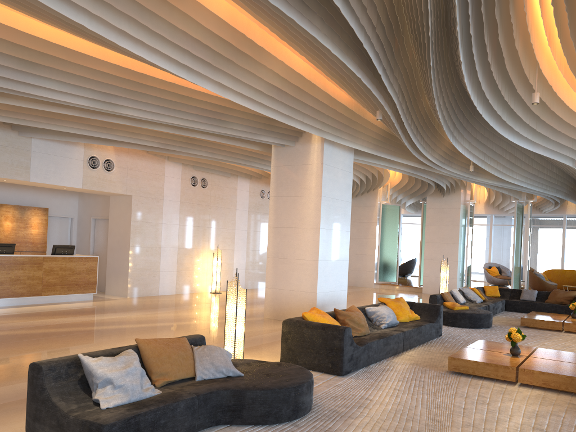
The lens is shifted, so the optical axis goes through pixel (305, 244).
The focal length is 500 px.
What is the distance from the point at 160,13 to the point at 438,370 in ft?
17.0

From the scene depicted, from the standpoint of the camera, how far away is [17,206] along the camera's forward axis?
490 inches

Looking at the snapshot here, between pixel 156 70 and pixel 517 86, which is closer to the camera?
pixel 517 86

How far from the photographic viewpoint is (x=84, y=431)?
3242mm

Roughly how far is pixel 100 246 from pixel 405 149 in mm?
8592

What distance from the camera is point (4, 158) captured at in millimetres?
10024

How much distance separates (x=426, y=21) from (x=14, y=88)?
5.63m

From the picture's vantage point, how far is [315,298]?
961cm

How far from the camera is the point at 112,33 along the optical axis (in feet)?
16.6

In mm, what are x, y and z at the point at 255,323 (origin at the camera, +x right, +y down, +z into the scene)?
(-944, 1502, 9492)

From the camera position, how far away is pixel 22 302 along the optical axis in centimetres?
1048

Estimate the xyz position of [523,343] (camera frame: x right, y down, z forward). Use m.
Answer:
(3.75, 1.71, 8.58)

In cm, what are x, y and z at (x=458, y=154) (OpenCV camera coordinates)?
(363, -213, 1184)

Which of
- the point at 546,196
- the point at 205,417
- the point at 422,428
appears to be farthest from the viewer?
the point at 546,196

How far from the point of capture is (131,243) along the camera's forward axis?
1270cm

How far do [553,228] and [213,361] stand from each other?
22328mm

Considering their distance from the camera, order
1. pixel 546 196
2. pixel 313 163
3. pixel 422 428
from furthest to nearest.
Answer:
pixel 546 196
pixel 313 163
pixel 422 428

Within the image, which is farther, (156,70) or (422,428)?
(156,70)

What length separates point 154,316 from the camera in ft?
31.9

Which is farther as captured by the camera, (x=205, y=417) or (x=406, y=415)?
(x=406, y=415)

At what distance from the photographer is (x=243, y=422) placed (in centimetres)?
406

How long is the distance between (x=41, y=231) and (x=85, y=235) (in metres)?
1.24

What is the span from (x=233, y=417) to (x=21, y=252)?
35.5 feet
